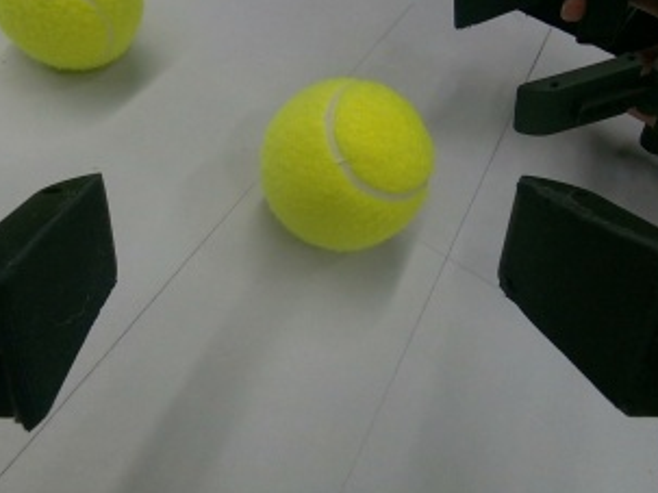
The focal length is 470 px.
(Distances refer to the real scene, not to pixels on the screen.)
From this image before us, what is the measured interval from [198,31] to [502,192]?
0.626ft

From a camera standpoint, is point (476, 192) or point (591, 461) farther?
point (476, 192)

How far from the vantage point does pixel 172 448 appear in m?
0.149

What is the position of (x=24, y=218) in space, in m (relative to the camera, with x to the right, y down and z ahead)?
(-0.051, -0.005, 0.073)

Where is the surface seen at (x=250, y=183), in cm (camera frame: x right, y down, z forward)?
(-3.7, -2.9, 21.5)

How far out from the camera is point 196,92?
236 millimetres

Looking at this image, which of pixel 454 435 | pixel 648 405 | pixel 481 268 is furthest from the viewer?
pixel 481 268

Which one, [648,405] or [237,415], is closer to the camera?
[648,405]

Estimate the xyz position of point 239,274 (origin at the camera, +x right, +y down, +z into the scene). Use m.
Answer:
(-0.037, 0.011, 0.189)

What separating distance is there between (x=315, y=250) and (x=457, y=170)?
0.333 ft

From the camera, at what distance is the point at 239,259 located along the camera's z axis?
0.193 metres

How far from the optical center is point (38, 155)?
189 mm

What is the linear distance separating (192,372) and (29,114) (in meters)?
0.140

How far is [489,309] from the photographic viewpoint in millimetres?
217

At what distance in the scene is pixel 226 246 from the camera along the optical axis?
194 mm

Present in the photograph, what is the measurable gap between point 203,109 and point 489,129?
0.549ft

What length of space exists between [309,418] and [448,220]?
0.399 feet

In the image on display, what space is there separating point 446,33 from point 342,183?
0.226 meters

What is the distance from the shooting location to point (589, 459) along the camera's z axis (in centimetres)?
19.2

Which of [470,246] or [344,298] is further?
[470,246]

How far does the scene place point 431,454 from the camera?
0.175 metres

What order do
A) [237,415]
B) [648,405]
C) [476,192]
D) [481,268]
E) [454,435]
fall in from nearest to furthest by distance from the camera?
1. [648,405]
2. [237,415]
3. [454,435]
4. [481,268]
5. [476,192]

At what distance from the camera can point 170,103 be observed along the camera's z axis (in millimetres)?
226
